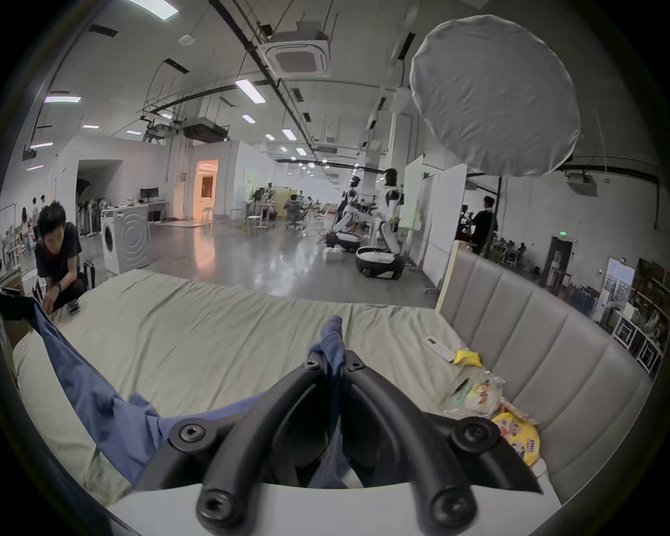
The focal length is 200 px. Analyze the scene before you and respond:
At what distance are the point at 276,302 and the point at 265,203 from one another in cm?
547.9

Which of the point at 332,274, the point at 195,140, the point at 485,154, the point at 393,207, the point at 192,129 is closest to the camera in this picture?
the point at 485,154

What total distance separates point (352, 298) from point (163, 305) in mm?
1766

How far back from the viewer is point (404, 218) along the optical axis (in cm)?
352.5

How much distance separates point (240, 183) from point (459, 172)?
664.5 cm

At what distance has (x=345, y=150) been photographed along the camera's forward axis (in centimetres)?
651.8

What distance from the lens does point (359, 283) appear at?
259.9 centimetres

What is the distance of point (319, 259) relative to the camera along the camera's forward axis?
3474mm

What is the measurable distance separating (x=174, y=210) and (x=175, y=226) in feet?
4.327

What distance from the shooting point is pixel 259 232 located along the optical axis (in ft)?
16.507

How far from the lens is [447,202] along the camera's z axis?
8.038ft

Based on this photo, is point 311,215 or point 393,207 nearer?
point 393,207

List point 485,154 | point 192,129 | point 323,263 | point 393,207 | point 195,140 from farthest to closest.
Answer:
point 195,140 > point 192,129 > point 323,263 > point 393,207 > point 485,154

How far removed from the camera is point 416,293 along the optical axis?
2.442 metres

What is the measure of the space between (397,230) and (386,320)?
2209mm

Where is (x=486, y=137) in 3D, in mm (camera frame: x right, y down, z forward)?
(709, -614, 613)

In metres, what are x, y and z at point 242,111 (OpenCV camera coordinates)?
(-3.313, -5.609, 5.109)

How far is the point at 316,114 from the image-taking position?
5943 millimetres

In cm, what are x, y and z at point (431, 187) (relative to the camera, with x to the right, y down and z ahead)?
(175.0, -148.2, 316.0)

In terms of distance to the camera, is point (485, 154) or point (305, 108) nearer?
point (485, 154)

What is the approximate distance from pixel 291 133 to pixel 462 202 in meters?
6.537

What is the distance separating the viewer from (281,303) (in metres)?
0.878

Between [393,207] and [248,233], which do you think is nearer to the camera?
[393,207]
